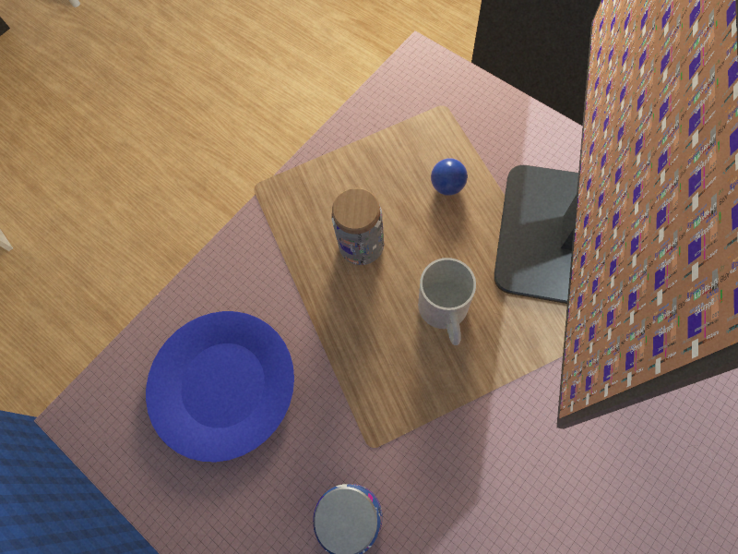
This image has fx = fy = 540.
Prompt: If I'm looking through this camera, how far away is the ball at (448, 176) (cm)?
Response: 81.8 cm

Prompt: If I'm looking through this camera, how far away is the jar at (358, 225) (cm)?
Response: 72.0 cm

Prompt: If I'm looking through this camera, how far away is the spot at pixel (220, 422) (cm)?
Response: 75.5 cm

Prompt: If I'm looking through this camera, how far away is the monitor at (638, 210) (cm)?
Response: 47.5 cm

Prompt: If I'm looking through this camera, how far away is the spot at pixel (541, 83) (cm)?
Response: 124.8 cm

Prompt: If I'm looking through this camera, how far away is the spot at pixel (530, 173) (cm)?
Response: 86.1 cm

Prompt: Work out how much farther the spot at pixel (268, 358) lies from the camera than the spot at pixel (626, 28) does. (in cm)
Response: 15.9 cm

